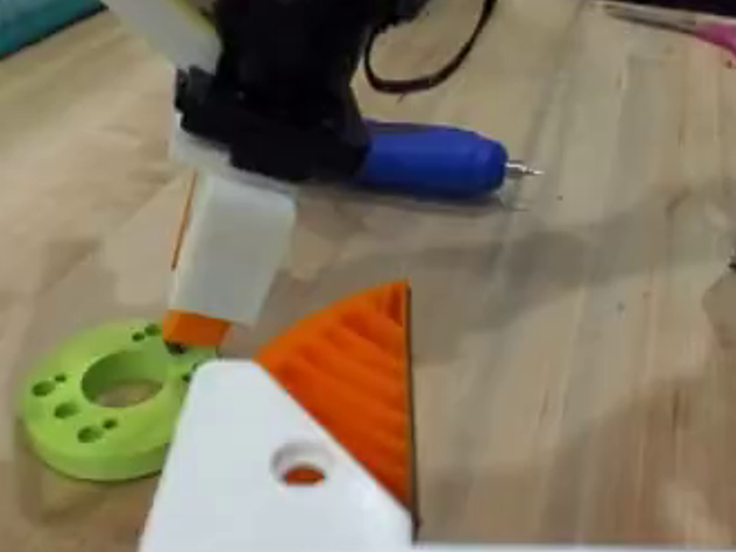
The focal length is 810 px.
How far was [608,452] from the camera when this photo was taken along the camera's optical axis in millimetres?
368

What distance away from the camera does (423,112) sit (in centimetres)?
66.1

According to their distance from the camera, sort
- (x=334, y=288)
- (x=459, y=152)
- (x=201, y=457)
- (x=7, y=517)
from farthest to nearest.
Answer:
(x=459, y=152)
(x=334, y=288)
(x=7, y=517)
(x=201, y=457)

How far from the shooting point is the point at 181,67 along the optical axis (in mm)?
279

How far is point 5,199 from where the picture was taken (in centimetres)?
53.1

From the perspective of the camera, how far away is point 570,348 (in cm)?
42.7

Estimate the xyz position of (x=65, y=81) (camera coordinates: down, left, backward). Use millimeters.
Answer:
(-162, 251, -684)

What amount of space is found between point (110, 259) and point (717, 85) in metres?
0.553

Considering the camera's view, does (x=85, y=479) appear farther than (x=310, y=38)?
Yes

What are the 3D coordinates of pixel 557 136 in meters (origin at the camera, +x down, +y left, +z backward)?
(-0.109, -0.149, -0.630)

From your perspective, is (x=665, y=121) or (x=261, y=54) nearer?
(x=261, y=54)

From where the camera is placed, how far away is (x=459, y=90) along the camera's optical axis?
2.285 ft

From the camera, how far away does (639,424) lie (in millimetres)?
383

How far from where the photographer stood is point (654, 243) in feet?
1.670

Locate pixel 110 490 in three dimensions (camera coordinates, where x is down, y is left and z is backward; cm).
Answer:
(9.0, 10.7, -34.5)

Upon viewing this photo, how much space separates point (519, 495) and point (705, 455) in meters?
0.094

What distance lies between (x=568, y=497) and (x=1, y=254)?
34.5 cm

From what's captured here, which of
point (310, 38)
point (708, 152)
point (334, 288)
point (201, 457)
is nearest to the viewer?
point (201, 457)

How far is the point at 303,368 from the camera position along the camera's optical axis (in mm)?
159

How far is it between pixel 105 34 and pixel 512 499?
2.026 feet

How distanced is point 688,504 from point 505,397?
95mm

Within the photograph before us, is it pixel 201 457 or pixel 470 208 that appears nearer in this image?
pixel 201 457

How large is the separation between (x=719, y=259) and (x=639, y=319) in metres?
0.091
